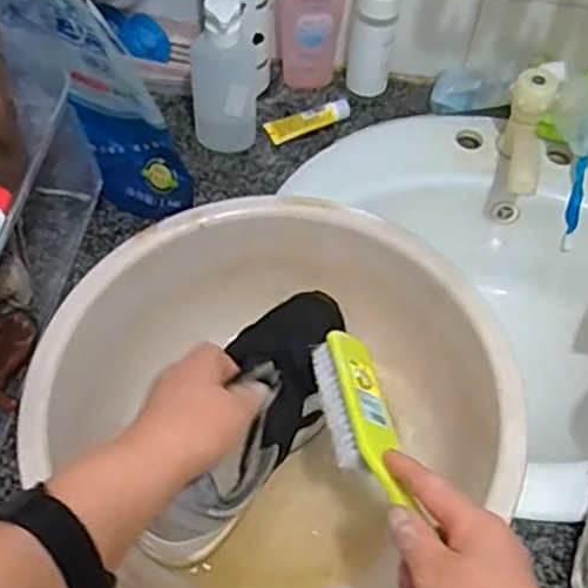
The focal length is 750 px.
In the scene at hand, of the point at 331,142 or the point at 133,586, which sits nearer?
the point at 133,586

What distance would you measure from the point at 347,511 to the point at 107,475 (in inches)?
10.28

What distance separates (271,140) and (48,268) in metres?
0.27

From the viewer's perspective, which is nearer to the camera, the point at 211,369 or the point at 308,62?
the point at 211,369

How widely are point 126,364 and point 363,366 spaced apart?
19.5 cm

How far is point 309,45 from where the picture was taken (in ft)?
2.70

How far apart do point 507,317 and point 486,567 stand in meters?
0.51

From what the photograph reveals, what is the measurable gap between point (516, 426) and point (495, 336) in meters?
0.07

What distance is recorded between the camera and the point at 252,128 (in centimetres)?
78.8

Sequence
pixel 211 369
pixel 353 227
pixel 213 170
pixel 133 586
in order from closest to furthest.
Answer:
pixel 211 369 → pixel 133 586 → pixel 353 227 → pixel 213 170

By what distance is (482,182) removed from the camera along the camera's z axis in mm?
800

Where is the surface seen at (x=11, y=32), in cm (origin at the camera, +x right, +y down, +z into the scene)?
(-23.1, -21.4, 62.2)

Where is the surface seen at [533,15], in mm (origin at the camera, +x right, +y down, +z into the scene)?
(256, -297, 806)

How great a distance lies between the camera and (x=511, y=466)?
18.84 inches

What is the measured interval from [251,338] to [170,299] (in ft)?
0.23

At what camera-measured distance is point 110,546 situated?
0.36 m

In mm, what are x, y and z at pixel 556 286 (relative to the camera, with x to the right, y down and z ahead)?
(290, -8, 821)

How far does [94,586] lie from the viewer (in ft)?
1.17

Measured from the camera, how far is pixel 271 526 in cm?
57.0

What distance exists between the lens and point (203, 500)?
0.50 m

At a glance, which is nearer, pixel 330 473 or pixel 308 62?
pixel 330 473

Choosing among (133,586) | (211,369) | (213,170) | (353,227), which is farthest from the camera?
(213,170)

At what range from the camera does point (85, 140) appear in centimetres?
69.8
